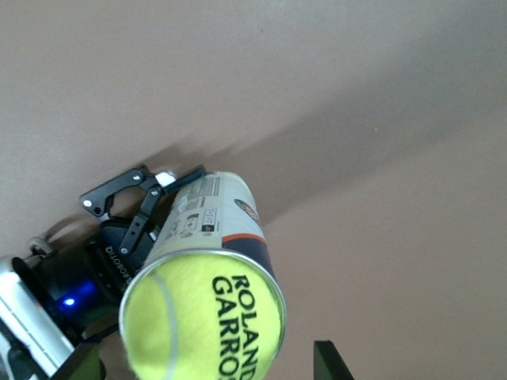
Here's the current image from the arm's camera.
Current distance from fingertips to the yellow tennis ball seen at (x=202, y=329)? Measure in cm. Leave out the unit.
3.3
